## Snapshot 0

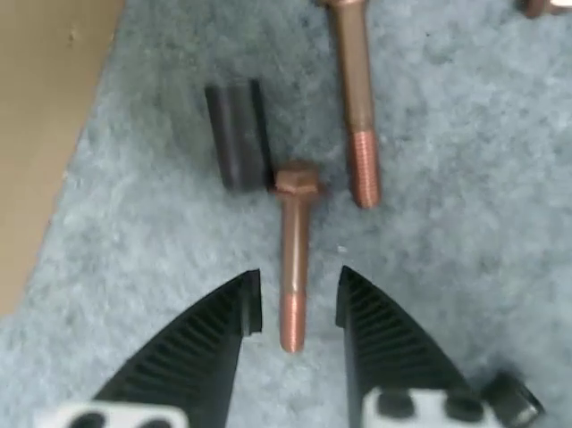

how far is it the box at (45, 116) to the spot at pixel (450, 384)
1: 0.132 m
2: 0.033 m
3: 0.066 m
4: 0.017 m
1

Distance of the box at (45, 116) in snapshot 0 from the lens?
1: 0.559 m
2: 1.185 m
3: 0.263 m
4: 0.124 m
4

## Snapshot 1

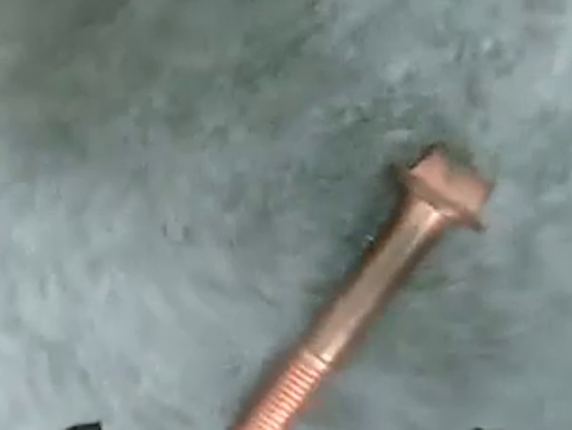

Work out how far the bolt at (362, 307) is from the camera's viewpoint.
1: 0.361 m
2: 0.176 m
2

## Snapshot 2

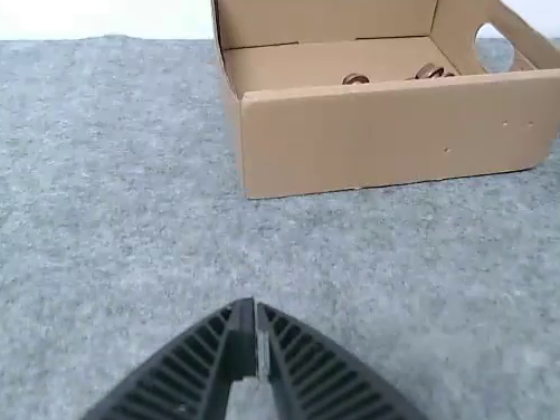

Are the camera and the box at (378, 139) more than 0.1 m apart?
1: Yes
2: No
1

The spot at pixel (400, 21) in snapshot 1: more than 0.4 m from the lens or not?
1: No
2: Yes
1

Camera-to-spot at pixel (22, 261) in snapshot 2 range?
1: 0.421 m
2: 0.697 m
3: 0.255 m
3

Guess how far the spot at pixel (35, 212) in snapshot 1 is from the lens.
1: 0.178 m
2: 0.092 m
1

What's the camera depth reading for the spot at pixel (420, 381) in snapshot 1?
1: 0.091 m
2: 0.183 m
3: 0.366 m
2

